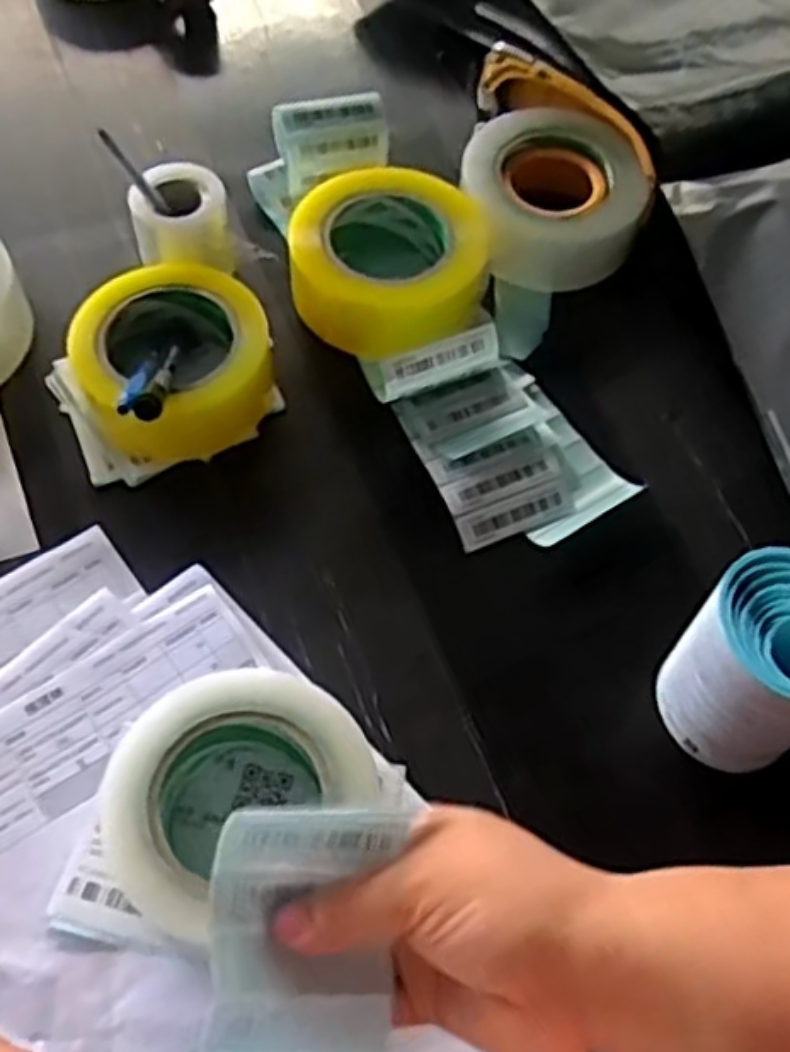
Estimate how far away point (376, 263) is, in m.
0.616
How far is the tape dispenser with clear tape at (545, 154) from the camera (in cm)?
69.5
